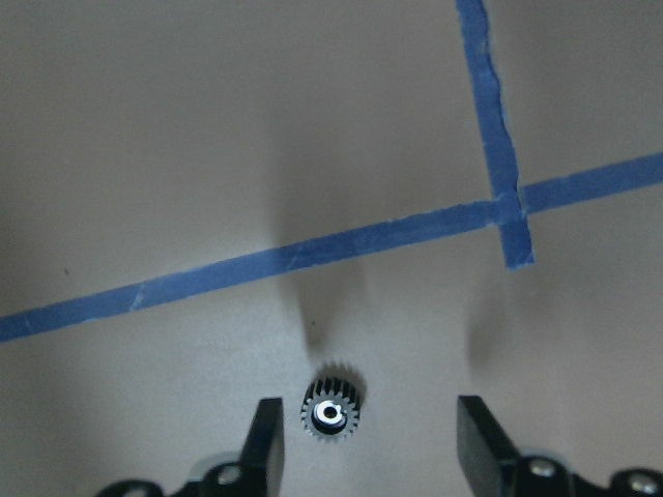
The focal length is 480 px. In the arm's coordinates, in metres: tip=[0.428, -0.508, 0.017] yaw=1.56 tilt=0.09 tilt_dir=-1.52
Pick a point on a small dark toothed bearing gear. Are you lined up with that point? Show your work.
Small dark toothed bearing gear: at (333, 403)
Going straight down, the gripper lands at: (370, 393)
Offset right in the image ≈ -0.013 m
Offset up in the image ≈ -0.002 m
Image right, in the arm's axes = (cos(yaw), sin(yaw)) = (cos(1.56), sin(1.56)) = (0.011, 1.000)
Image up, in the arm's axes = (-sin(yaw), cos(yaw)) = (-1.000, 0.011)
Move = offset right * image right + offset up * image up = -0.013 * (0.011, 1.000) + (-0.002) * (-1.000, 0.011) = (0.002, -0.013) m
Target = tip + move = (0.428, -0.508) + (0.002, -0.013) = (0.430, -0.521) m
Length of the move = sqrt(0.002^2 + (-0.013)^2) = 0.013 m
Lined up (within 0.02 m)? 0.013 < 0.02, so yes
